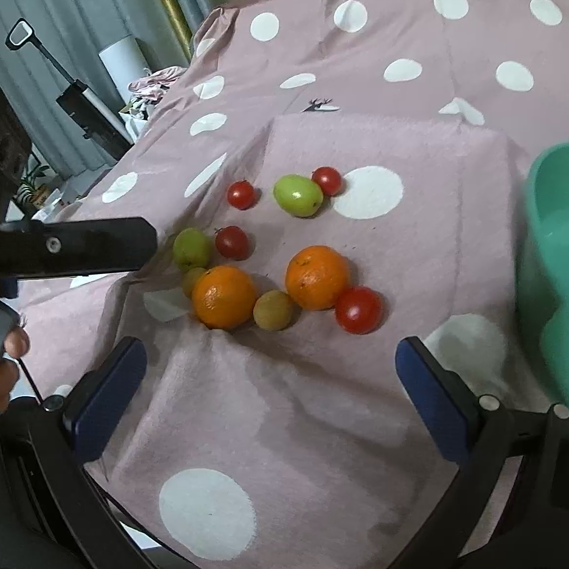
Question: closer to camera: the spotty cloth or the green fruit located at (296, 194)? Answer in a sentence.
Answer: Out of the spotty cloth and the green fruit located at (296, 194), closest to the camera is the spotty cloth.

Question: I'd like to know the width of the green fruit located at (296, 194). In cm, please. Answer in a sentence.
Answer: The breadth of the green fruit located at (296, 194) is about 4.5 cm.

